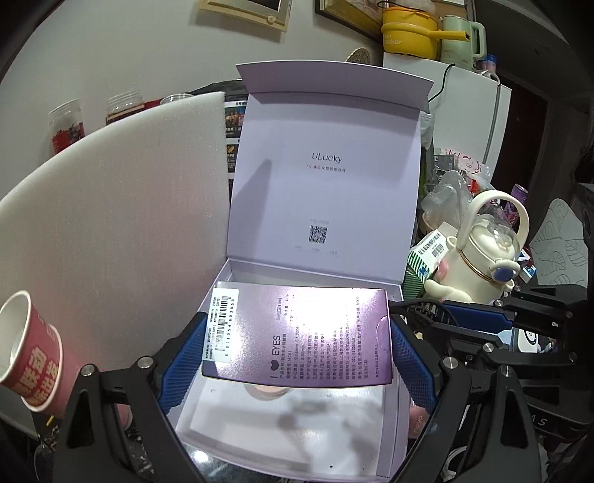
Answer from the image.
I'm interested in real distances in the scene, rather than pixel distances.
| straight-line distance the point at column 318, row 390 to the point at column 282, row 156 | 26.8 centimetres |
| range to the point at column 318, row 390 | 21.3 centimetres |
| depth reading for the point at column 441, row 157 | 52.5 centimetres |
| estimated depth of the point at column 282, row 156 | 25.4 centimetres |
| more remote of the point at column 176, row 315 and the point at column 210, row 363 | the point at column 176, row 315 |
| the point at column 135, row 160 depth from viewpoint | 13.7 centimetres |
